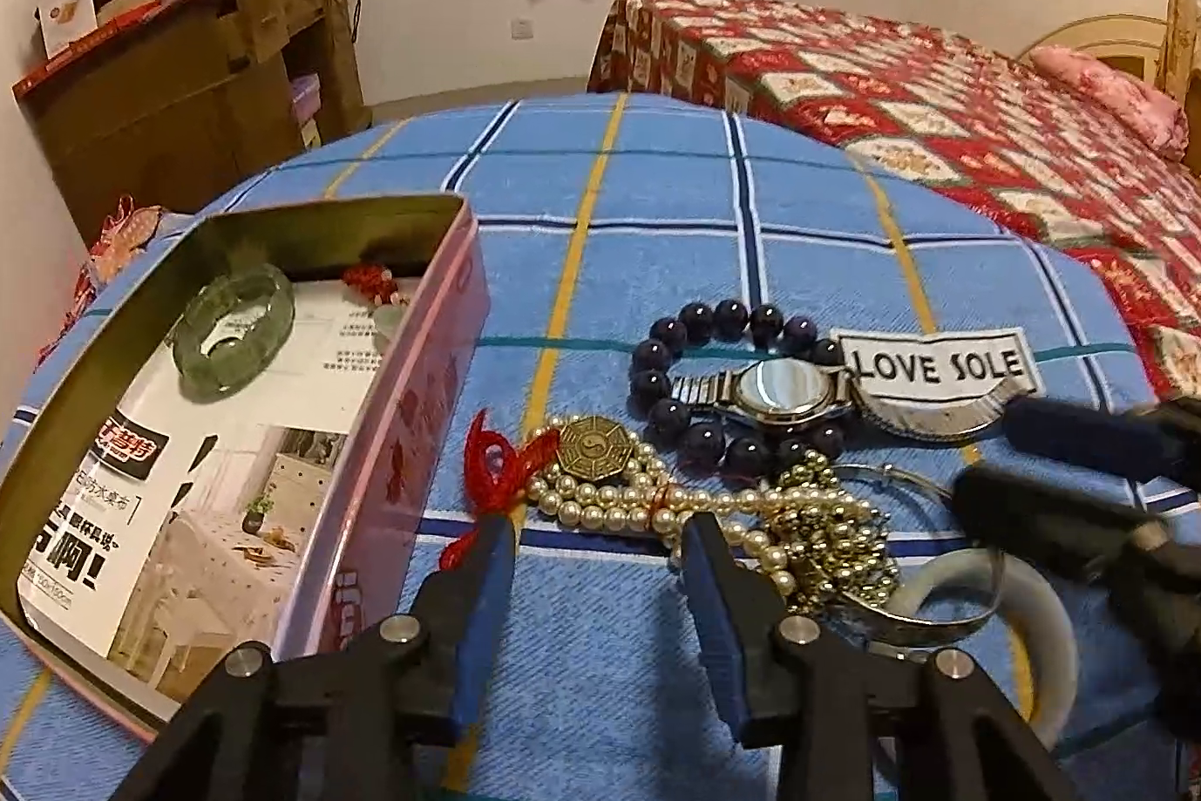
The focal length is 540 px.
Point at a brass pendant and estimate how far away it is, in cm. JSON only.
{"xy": [593, 446], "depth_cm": 16.3}
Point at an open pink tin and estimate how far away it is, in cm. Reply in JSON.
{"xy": [405, 451], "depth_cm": 14.1}
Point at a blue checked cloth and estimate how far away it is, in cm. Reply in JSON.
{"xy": [659, 223], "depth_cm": 24.9}
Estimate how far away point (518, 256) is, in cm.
23.7
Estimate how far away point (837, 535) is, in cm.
12.7
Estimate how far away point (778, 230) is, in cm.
24.4
